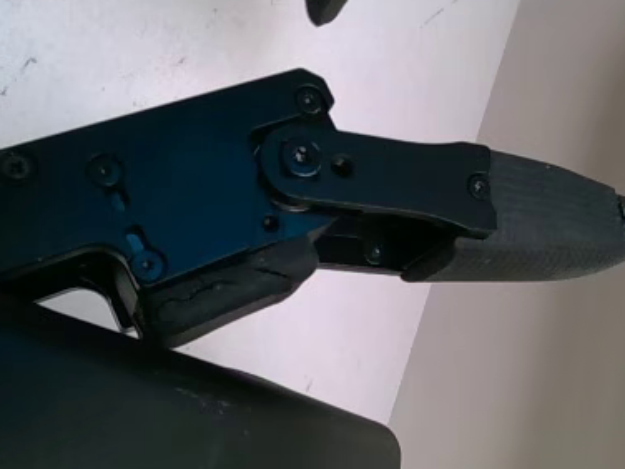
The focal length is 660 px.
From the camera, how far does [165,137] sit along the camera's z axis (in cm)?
8.6

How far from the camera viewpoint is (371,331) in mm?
599

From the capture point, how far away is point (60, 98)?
257 millimetres

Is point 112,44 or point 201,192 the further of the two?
point 112,44

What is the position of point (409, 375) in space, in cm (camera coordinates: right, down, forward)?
(11.3, 16.3, 74.6)

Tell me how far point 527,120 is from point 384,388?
17.04 inches

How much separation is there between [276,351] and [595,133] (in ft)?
2.048

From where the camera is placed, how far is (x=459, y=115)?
0.717 m

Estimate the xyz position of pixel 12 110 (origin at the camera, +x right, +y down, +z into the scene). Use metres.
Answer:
(-0.107, -0.044, 0.239)

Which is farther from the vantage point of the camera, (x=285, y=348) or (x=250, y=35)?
(x=285, y=348)

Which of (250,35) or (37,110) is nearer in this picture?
(37,110)

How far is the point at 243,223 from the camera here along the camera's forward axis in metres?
0.085

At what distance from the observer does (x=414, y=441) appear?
2.367 feet

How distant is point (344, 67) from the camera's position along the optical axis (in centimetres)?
45.9

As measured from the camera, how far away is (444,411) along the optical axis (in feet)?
2.401

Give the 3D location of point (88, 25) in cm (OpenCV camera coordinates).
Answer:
(-8.7, -8.1, 26.4)

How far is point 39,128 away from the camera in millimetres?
250

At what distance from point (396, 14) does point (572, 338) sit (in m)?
0.449

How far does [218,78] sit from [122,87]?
0.216 ft

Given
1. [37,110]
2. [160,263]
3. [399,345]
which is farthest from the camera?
[399,345]

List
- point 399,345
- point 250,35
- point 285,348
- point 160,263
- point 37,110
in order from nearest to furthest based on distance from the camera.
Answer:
point 160,263, point 37,110, point 250,35, point 285,348, point 399,345

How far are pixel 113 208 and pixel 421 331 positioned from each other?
70.8 centimetres

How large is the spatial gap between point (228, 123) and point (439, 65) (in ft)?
1.901
